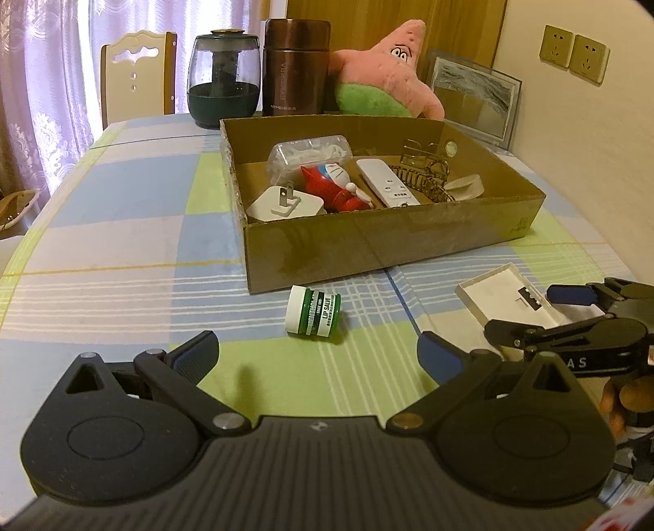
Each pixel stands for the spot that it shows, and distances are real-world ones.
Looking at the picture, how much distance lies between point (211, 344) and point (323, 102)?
0.48 meters

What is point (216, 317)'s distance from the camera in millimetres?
202

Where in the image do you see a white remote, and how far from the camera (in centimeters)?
[386,182], 32.5 centimeters

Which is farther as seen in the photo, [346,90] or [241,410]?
[346,90]

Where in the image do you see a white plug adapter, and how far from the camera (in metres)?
(282, 204), 0.248 metres

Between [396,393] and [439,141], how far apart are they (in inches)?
15.74

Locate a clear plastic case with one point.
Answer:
(307, 153)

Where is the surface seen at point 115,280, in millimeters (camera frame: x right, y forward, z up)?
(-165, 208, -17)

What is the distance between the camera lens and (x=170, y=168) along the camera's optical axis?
34.1 cm

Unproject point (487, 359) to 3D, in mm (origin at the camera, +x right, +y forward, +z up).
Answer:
(55, 86, -33)

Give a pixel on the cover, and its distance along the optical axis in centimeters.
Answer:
(507, 296), 24.2 centimeters

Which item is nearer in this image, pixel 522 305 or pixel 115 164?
pixel 522 305

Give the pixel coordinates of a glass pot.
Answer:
[223,78]

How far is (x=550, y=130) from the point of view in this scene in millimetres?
448

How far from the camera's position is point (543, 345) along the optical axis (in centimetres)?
14.7

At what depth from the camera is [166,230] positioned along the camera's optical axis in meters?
0.26

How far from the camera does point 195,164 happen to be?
35.5 centimetres

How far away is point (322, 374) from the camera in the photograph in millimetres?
182

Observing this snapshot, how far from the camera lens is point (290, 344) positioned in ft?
0.64

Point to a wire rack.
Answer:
(425,172)

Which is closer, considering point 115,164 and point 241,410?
point 241,410

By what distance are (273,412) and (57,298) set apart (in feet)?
0.66

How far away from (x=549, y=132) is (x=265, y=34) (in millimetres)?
566
